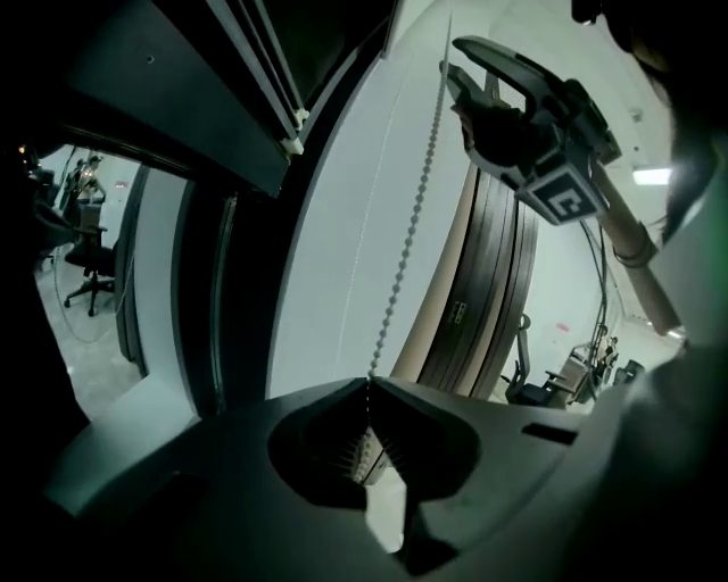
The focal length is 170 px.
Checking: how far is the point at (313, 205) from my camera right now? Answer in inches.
Approximately 9.6 in.
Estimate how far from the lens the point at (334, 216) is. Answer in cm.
Depth: 25.3 cm.
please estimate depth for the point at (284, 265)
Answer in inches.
Depth: 10.3 in.
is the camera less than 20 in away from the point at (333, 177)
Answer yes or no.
Yes.
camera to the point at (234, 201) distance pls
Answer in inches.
8.8 in or so.
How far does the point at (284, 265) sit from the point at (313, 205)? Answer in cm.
It comes to 10.6 cm.
